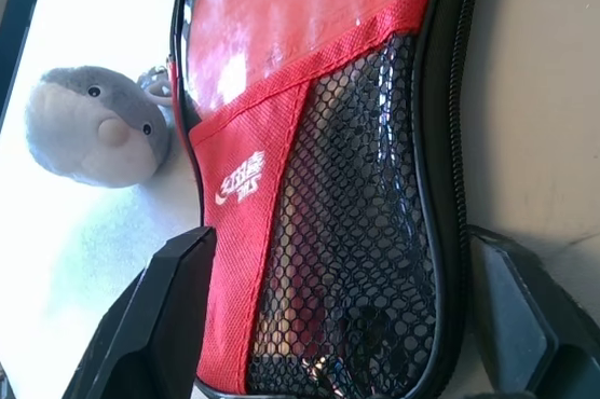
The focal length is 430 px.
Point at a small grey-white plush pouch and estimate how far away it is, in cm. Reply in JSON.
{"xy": [96, 124], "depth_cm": 22.1}
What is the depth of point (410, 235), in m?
0.125
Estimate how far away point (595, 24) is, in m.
0.120
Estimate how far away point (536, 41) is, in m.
0.131
